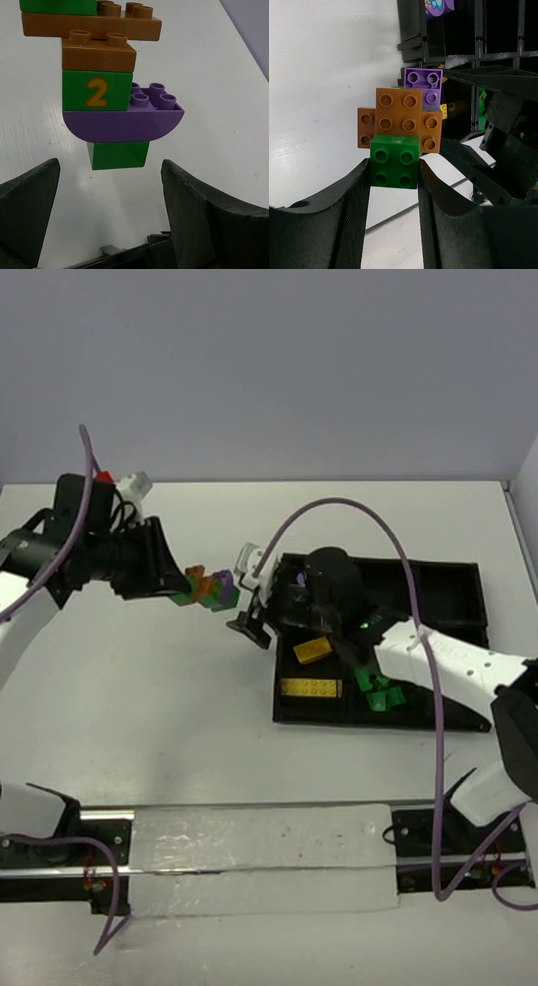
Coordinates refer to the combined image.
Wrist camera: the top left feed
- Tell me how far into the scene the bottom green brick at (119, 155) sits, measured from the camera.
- 12.5 cm
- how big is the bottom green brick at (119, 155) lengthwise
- 3.1 cm
